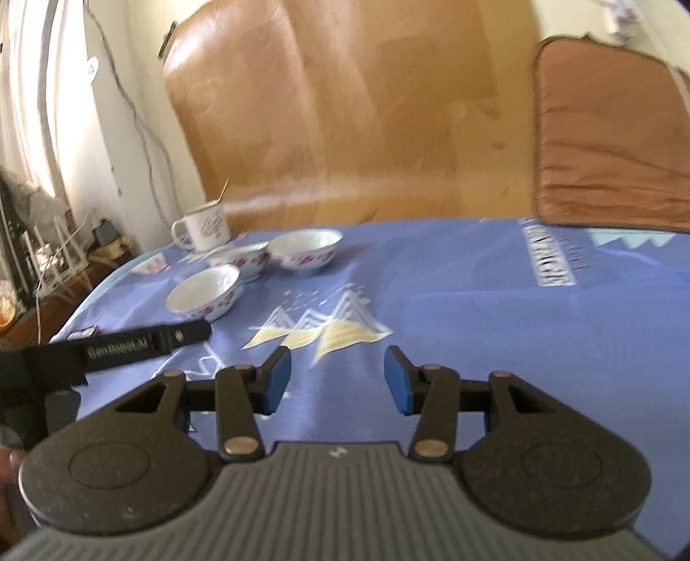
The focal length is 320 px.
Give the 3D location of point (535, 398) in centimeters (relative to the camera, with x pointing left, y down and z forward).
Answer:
(-5.3, 3.2, 6.9)

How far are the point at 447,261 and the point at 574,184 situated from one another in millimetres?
291

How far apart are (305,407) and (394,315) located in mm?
117

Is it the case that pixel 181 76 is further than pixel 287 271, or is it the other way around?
pixel 181 76

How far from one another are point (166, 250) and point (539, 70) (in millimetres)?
761

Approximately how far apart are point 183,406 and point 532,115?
555mm

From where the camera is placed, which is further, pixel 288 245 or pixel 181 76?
pixel 181 76

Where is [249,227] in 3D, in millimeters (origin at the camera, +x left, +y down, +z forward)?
(184, -105, 670)

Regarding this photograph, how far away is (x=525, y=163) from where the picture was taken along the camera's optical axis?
0.43m

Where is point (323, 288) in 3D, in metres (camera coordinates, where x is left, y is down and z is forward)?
(0.013, 0.013, 0.349)

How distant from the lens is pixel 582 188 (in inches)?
15.17

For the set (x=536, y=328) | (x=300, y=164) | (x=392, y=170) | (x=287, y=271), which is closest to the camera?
(x=536, y=328)

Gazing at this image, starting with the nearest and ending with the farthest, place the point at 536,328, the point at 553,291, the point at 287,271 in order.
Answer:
the point at 536,328
the point at 553,291
the point at 287,271

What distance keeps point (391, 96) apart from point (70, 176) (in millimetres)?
974

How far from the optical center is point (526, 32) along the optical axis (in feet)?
1.04

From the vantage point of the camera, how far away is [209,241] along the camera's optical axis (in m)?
0.60

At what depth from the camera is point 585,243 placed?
0.982 feet

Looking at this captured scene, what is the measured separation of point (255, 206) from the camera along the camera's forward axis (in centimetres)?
67.7

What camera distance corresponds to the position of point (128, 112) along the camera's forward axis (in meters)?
0.63

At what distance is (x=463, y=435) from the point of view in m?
0.14

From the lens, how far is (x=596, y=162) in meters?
0.36

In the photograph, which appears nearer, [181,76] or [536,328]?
[536,328]

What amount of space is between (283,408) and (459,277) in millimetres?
210
